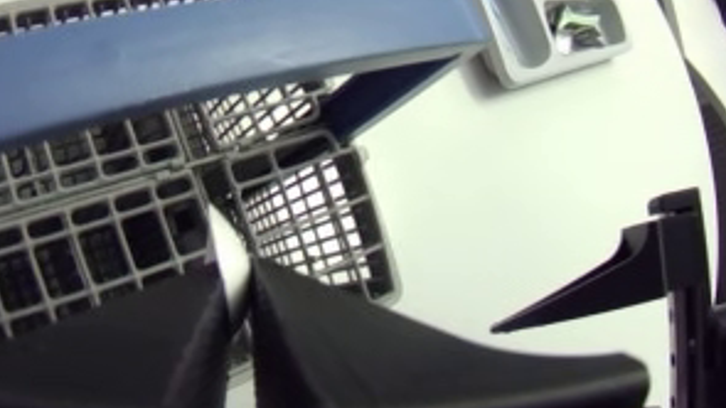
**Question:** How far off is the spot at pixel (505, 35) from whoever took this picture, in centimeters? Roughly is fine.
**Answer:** 50 centimetres

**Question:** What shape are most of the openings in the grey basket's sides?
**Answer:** Most of them are roughly rectangular.

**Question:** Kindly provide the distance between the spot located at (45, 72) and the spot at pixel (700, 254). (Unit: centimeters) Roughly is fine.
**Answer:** 24 centimetres

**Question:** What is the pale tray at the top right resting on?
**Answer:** A white surface

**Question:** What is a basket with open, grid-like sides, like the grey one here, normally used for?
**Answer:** It is normally used for holding items, such as cutlery in a dishwasher, while letting water or air pass through.

